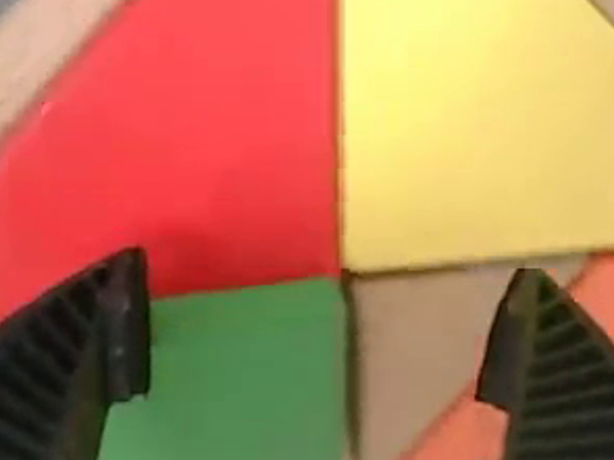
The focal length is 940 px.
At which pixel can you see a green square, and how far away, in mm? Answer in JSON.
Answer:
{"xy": [240, 396], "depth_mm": 139}

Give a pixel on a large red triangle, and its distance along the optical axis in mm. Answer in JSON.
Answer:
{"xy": [188, 113], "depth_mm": 130}

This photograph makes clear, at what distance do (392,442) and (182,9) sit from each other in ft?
0.247

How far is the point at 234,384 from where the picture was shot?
138 millimetres

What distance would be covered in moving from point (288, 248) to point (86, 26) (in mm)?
43

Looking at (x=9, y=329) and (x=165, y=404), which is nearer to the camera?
(x=9, y=329)

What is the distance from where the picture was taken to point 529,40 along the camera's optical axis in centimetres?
13.7

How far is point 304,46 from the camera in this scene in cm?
13.0

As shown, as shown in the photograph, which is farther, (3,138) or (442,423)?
(442,423)

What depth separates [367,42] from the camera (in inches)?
5.18

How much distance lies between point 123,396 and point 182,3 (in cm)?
5.2

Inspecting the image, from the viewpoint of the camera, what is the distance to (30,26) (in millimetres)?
122

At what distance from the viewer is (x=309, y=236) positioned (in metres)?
0.139

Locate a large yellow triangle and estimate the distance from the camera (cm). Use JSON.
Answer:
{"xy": [479, 92], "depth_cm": 13.7}

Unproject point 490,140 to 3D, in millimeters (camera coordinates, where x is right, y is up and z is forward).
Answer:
(26, 13, 140)

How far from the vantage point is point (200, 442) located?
0.462ft

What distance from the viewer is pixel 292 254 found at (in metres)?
0.140

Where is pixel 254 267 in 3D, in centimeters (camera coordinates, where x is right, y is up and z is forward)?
(-0.8, -0.5, 14.0)

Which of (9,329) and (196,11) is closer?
(9,329)

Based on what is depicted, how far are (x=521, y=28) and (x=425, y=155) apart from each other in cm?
2.2
